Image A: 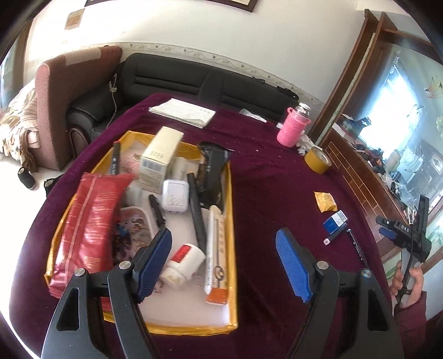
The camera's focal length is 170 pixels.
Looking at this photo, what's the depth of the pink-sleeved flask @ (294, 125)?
About 55.3 cm.
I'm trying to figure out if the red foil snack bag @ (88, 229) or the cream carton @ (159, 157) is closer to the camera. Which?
the red foil snack bag
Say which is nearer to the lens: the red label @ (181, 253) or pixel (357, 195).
I'd say the red label @ (181, 253).
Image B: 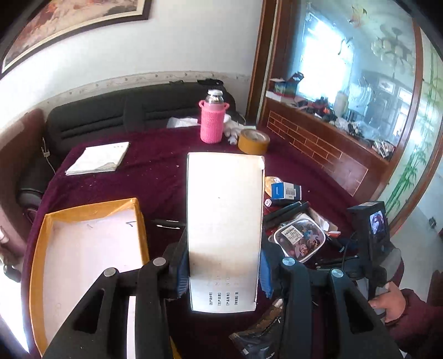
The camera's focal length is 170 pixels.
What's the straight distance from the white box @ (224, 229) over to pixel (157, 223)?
24.3 cm
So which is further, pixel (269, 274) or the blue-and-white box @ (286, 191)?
Probably the blue-and-white box @ (286, 191).
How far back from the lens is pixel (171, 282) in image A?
Somewhere near 16.3 cm.
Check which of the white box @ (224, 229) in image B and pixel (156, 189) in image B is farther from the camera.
The farther one is pixel (156, 189) in image B.
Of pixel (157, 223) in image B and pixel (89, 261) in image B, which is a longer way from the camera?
The more distant is pixel (157, 223) in image B.
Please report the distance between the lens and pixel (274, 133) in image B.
Around 72.8 cm.
